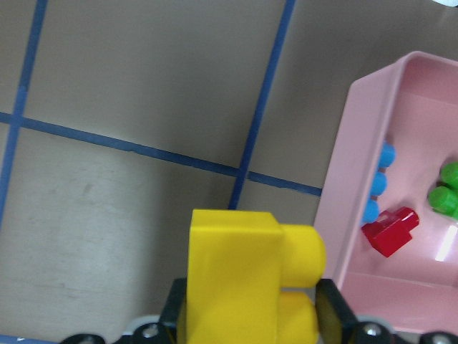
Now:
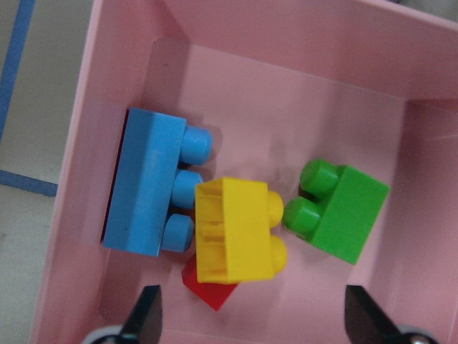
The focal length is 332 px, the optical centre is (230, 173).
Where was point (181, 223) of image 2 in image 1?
[375, 204]
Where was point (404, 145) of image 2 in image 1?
out of view
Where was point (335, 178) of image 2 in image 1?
out of view
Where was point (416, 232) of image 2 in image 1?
out of view
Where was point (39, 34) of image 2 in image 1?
[280, 79]
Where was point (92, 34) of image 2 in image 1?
[391, 109]
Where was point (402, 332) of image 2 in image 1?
on the gripper
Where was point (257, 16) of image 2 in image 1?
[449, 82]
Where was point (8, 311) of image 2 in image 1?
hidden
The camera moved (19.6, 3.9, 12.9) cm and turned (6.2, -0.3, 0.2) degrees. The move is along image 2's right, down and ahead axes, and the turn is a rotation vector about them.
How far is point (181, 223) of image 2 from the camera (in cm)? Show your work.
Same point in image 1: (375, 204)
Lens distortion: small
Without the rotation = (375, 204) rotated by (-6.2, 0.3, -0.2) degrees = (380, 240)
Shift in x = 380 − 181 = 199 px
Pixels from centre = 380 − 230 = 150 px
Depth = (focal length × move right − pixels from centre × move ahead) ÷ shift = (332 × 19.6 − 150 × 12.9) ÷ 199 = (6507.2 − 1935) ÷ 199 = 4572.2 ÷ 199 = 23.0 cm
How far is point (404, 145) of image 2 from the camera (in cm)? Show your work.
Same point in image 1: out of view, so can't triangulate
Estimated depth ≈ 27.7 cm
